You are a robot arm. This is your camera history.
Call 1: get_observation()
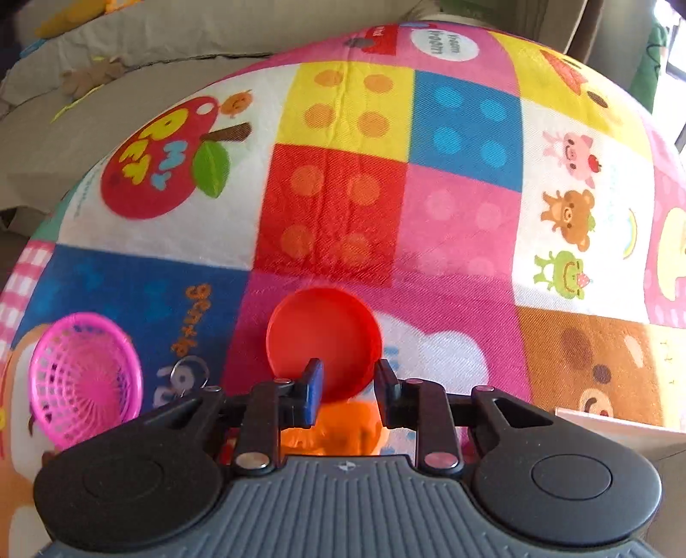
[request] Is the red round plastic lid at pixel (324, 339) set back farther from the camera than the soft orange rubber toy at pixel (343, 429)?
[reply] yep
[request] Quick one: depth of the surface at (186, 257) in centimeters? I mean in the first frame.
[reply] around 21.5 cm
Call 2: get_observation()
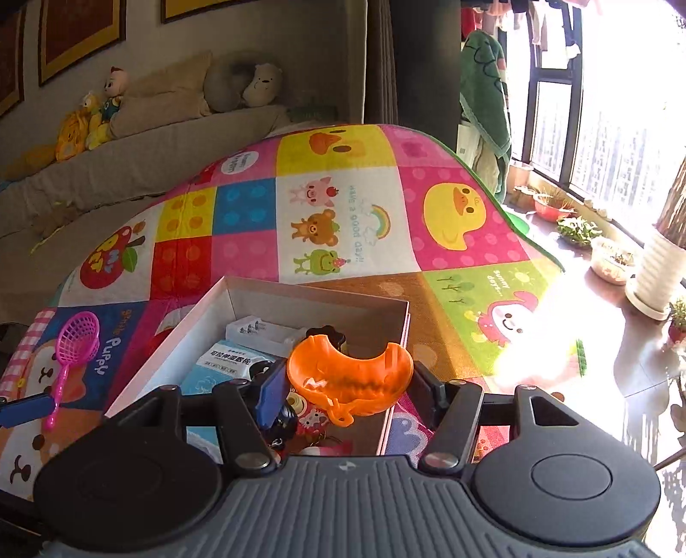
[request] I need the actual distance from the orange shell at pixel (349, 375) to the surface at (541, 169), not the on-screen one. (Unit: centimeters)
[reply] around 321.6 cm
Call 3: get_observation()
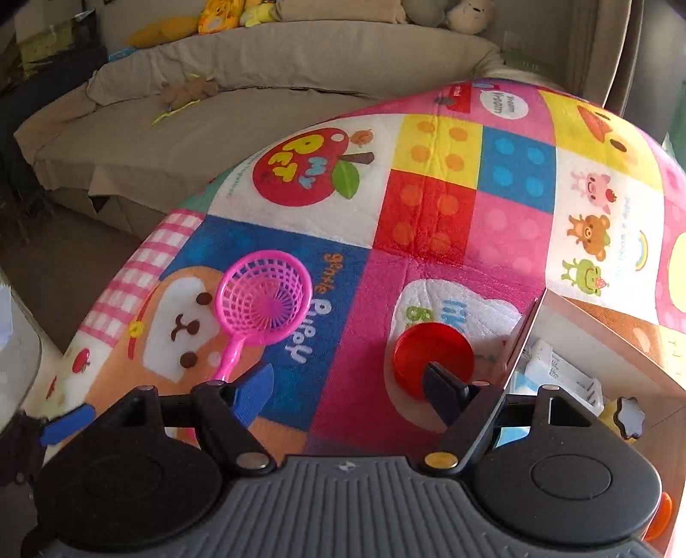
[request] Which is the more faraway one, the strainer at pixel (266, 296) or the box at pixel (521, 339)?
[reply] the strainer
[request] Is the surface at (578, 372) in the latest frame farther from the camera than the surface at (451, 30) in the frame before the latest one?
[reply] nope
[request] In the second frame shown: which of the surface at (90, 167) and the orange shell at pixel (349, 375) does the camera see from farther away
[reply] the surface at (90, 167)
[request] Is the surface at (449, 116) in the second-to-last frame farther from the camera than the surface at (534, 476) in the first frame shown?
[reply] yep
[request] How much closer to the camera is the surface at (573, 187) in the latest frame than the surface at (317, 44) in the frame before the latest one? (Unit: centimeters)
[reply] 71.4 cm
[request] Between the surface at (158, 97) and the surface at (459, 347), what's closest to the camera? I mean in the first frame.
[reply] the surface at (459, 347)
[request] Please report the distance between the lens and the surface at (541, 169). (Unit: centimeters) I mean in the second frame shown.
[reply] around 248.1 cm
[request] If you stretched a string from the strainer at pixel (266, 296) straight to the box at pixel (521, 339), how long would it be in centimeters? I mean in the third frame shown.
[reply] around 21.0 cm
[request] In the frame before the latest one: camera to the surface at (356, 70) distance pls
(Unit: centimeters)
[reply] around 66.8 cm
